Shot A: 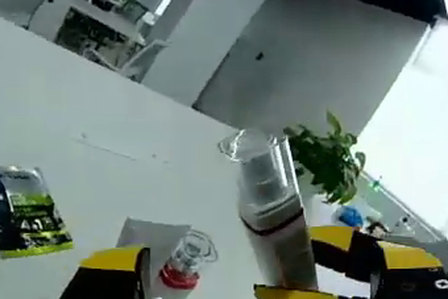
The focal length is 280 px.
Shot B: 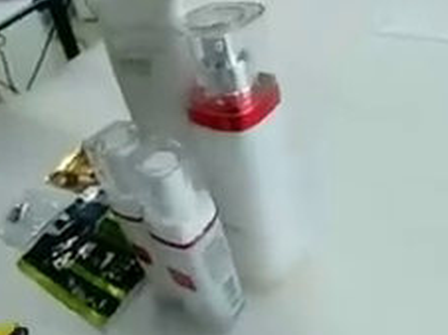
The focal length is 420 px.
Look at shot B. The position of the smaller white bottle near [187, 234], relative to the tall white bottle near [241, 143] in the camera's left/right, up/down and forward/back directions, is 24 millimetres left, 41 millimetres down and 6 millimetres back.
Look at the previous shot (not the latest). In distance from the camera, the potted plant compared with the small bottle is farther.
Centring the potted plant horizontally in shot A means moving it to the left.
